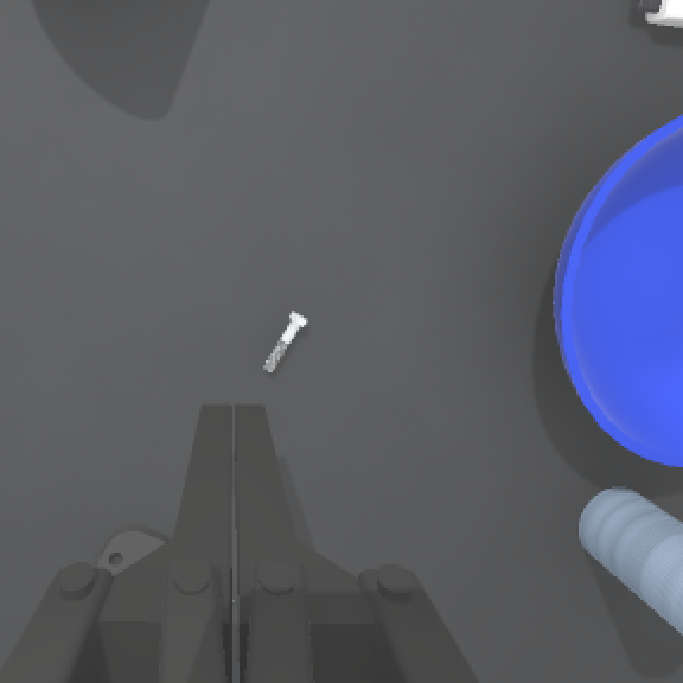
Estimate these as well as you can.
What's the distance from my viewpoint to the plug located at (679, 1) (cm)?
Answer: 15.0 centimeters or so.
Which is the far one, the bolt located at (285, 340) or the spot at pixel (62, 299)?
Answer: The bolt located at (285, 340) is farther.
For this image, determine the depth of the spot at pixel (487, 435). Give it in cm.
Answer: Maybe 18.4 centimeters.
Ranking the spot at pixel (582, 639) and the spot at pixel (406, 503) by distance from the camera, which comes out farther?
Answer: the spot at pixel (582, 639)
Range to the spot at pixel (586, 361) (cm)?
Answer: The spot at pixel (586, 361) sits about 17.7 centimeters away.
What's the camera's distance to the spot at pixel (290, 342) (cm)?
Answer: It's roughly 14.8 centimeters from the lens.
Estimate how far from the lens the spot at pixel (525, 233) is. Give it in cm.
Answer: Approximately 16.5 centimeters.
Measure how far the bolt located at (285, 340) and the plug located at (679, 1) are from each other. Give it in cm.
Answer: It comes to 14.8 centimeters.
